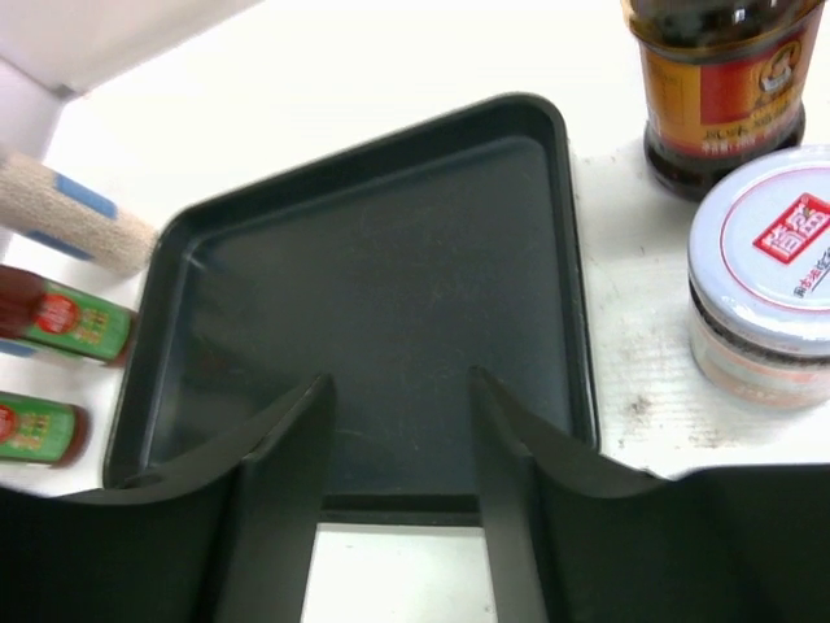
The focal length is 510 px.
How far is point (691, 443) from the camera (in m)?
0.219
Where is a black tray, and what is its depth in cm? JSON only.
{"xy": [407, 260], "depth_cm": 32.5}
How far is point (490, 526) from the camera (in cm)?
11.0
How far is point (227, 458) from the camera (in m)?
0.084
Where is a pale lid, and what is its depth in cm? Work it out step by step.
Pixel: (759, 240)
Opposite edges: (759, 158), (759, 344)
Span in pixels = 344 − 158 = 186 px
Physical span ≈ 5.7 cm
Depth = focal length × physical span ÷ span in pixels = 510 × 5.7 ÷ 186 = 15.6 cm
